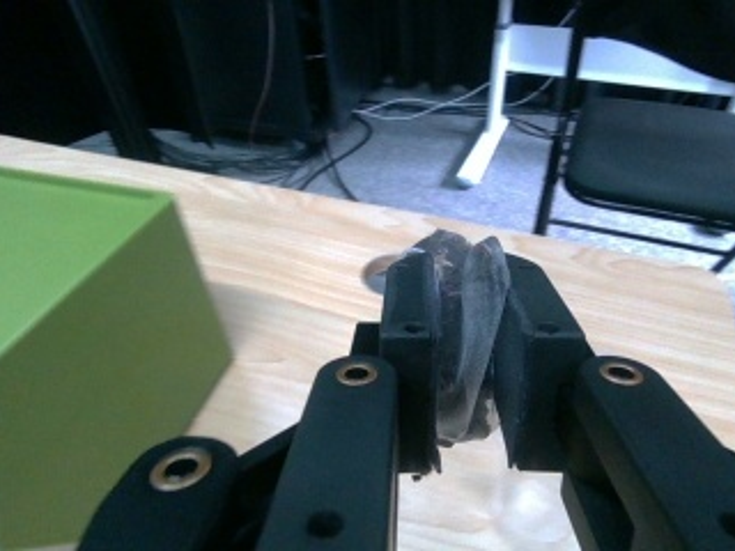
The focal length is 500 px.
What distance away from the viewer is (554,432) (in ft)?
0.26

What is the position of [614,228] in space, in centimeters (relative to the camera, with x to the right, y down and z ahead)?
(67.7, -12.9, 131.0)

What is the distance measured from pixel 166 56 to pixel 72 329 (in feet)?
4.88

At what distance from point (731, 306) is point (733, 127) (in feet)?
2.49

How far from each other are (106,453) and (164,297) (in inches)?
3.05

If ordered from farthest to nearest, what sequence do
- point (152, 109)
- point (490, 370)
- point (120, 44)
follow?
point (152, 109), point (120, 44), point (490, 370)

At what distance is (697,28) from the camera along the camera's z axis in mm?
612

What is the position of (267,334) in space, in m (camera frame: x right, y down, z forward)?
(-0.069, 0.041, 0.358)

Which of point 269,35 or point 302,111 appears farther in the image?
point 302,111

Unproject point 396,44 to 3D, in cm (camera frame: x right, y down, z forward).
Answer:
(12.4, -96.0, 206.7)

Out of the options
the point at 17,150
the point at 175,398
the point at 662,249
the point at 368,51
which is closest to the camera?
the point at 175,398

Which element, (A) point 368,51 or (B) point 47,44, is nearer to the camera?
(B) point 47,44

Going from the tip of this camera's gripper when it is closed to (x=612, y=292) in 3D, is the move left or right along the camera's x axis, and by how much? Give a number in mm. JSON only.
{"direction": "right", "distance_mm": 166}

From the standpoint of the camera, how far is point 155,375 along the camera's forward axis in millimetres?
268

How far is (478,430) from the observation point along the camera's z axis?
95 millimetres

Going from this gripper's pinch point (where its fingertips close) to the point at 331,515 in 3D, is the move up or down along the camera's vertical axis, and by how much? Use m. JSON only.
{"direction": "down", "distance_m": 0.017}

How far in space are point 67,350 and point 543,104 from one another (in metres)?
2.06

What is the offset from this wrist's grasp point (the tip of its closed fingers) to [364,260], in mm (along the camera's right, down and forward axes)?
(-20, -19, 300)

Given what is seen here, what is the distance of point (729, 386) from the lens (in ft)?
0.97

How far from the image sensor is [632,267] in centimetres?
38.2

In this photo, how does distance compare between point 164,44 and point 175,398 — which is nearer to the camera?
point 175,398

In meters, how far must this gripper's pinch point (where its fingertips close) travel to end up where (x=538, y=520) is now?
0.19

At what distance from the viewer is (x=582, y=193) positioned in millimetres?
816

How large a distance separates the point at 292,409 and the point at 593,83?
6.304ft

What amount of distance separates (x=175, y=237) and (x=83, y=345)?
0.07 m

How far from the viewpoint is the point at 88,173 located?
54.6 cm

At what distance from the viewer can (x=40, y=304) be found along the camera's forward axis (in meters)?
0.20
